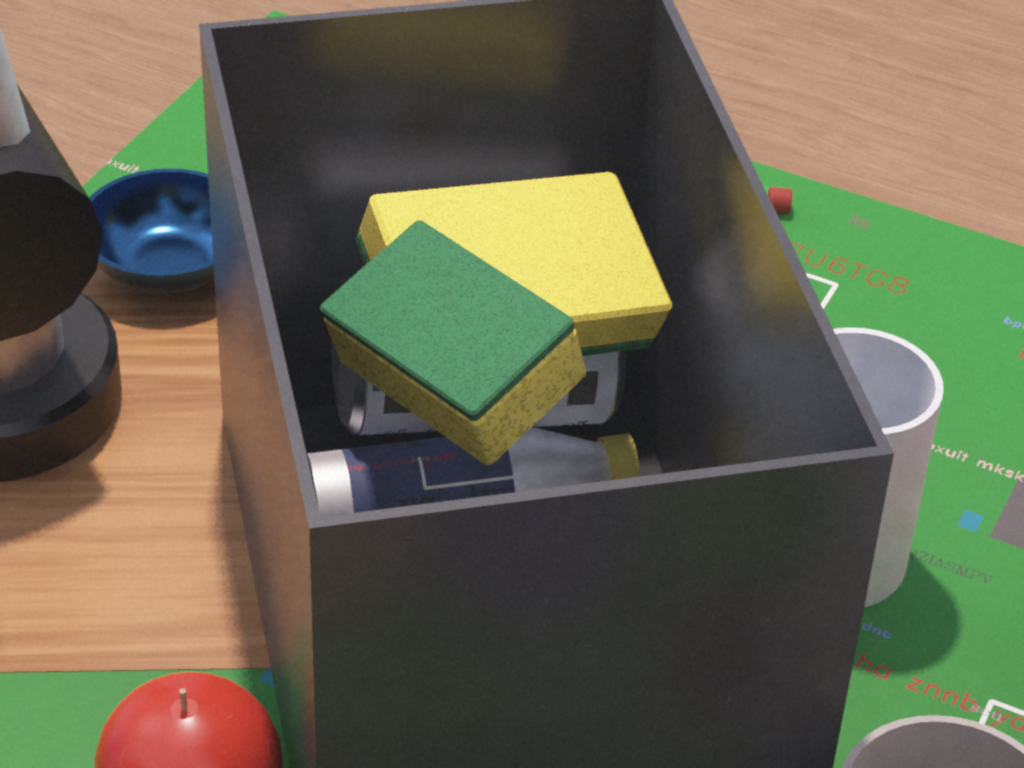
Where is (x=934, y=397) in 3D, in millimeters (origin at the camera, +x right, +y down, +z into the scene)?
(178, 6, 1010)

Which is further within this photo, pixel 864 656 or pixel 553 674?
pixel 864 656

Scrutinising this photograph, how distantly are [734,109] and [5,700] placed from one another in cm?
204.8

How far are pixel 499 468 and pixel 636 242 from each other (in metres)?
0.122

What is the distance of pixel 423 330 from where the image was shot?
901 millimetres

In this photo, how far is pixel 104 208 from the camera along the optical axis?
122.2 centimetres

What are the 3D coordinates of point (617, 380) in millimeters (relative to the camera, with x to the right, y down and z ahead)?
(47, -2, 1058)

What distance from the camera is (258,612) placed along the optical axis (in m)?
1.045

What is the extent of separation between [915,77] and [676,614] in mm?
2255

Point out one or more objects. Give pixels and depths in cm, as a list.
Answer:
- bowl (156, 230): 123.6 cm

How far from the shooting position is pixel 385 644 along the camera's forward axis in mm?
821

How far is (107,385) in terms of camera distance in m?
1.111

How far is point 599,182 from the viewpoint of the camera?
1.018 metres

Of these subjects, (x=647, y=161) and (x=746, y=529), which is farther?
(x=647, y=161)

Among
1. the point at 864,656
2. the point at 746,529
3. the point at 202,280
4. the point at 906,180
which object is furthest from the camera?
the point at 906,180

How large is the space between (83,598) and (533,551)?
12.32 inches

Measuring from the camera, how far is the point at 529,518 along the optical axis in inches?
31.30

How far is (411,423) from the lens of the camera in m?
1.050
